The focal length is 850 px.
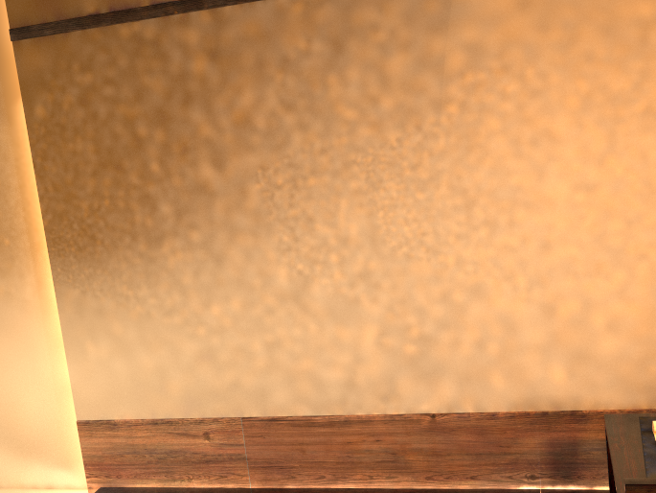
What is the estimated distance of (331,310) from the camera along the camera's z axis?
344 cm

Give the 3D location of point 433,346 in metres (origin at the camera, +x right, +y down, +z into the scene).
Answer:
(0.42, 0.40, 3.36)

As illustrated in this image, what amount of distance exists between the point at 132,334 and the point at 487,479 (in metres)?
1.61

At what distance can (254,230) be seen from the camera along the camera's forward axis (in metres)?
3.46

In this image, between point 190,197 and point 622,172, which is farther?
point 190,197

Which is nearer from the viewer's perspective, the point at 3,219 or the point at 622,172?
the point at 622,172

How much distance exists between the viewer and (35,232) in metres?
3.78

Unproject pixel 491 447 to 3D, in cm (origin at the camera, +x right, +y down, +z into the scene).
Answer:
(65, 79, 336)

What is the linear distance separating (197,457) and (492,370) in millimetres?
1345

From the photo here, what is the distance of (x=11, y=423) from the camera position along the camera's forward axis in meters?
3.99

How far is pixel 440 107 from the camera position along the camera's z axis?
10.5 feet

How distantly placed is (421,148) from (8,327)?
2092 millimetres

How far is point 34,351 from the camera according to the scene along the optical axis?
389 cm

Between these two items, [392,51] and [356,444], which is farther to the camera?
[356,444]

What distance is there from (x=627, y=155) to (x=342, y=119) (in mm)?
1057

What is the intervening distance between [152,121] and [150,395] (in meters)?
1.19

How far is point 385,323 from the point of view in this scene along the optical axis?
134 inches

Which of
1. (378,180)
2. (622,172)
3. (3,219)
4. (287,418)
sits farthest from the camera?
(3,219)

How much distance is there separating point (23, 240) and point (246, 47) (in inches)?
54.2

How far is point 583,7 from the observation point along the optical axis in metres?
3.01

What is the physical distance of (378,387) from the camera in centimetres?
345

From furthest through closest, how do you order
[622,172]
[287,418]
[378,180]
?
[287,418]
[378,180]
[622,172]

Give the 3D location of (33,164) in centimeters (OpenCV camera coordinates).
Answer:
(-128, -35, 366)
